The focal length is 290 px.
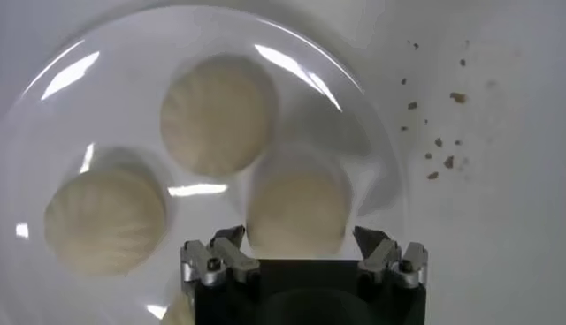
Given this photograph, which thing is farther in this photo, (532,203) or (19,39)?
(532,203)

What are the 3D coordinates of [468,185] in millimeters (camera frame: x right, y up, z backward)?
(156, -19, -246)

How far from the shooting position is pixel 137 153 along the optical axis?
0.747 feet

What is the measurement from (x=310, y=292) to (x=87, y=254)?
191 mm

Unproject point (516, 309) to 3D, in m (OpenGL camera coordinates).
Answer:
(0.210, -0.133, -0.262)

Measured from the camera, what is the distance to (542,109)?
242 mm

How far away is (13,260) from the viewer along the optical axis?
0.229 m

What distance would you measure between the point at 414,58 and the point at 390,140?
6.9 centimetres

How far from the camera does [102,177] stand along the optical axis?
222 mm

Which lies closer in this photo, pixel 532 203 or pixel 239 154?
pixel 239 154

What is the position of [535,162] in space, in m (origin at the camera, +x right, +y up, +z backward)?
(0.215, 0.001, -0.247)

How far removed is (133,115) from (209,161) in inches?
2.73

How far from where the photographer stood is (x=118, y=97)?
0.219m

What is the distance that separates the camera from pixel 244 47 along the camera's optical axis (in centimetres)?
21.5

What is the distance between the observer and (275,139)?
0.230 metres

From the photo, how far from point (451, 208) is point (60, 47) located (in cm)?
34.0

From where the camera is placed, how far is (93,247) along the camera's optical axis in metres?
0.222

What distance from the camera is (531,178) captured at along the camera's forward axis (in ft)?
0.816

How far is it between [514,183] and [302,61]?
21.0 centimetres

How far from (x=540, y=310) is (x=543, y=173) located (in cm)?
12.6
